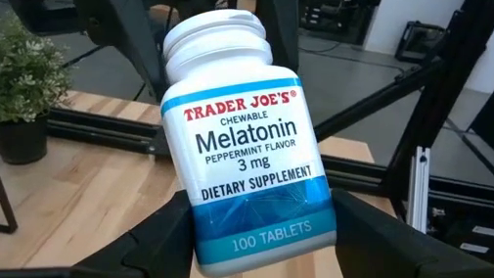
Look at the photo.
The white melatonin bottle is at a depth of 97 mm.
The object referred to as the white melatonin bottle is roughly 85 mm long.
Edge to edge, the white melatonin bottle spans 46 mm.
